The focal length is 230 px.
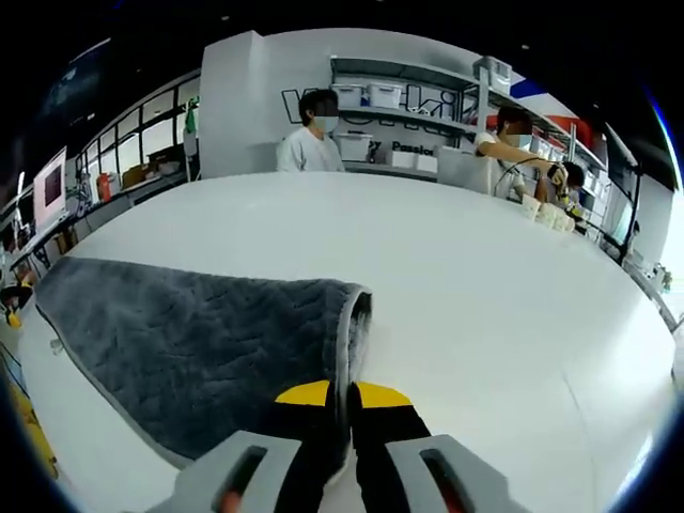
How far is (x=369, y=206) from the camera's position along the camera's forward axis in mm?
503

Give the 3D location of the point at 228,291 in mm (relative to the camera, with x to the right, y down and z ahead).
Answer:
(-95, 14, 168)

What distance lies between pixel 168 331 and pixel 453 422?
0.22m

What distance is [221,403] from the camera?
4.20 inches

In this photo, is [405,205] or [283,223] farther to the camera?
[405,205]

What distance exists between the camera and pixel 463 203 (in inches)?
25.48

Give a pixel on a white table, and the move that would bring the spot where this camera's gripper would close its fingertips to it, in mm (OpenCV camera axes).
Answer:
[481,290], offset (160, -35, 118)

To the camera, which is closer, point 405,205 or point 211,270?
point 211,270

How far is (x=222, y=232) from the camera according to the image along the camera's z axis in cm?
36.0

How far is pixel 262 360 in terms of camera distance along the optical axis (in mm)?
134

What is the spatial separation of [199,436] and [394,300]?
8.17 inches

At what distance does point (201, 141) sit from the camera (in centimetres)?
197.2

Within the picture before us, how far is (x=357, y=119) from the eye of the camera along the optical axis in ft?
7.01

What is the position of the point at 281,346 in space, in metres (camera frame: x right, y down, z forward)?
(-0.042, 0.048, 0.140)

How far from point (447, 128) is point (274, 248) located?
281.2 cm

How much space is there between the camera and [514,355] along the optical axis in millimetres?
159

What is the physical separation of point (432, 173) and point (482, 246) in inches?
74.22

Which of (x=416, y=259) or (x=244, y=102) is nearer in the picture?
(x=416, y=259)
